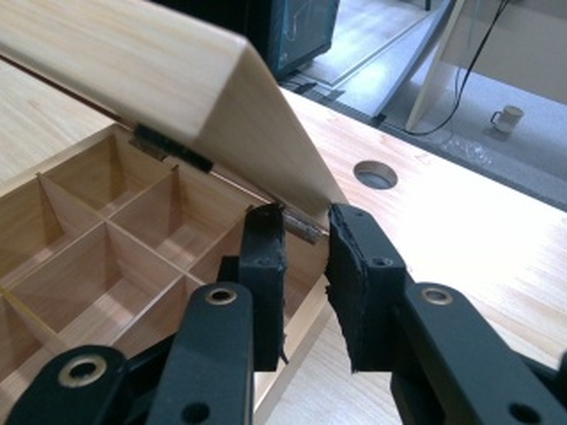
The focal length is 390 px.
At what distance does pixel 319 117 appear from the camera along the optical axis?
50.4cm

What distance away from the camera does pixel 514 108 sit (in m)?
1.791

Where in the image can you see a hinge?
(169, 146)

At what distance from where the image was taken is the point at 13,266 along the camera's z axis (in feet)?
0.936

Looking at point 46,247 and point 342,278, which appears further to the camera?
point 46,247

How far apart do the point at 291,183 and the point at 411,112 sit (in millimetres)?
1760

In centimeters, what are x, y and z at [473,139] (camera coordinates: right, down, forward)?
(85.7, -33.2, 175.2)

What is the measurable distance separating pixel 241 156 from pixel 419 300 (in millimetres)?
41

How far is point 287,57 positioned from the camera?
1821 millimetres

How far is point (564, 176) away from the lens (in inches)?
64.50

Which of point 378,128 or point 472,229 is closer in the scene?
point 472,229

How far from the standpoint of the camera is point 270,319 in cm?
7.6

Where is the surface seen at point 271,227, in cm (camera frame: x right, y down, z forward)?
(-0.3, 0.4, 9.0)

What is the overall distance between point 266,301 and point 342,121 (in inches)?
17.97

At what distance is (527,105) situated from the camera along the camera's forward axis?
2.041m

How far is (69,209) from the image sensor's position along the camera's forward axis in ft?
0.897

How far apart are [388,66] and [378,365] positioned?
2.324 m

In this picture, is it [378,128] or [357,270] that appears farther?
[378,128]
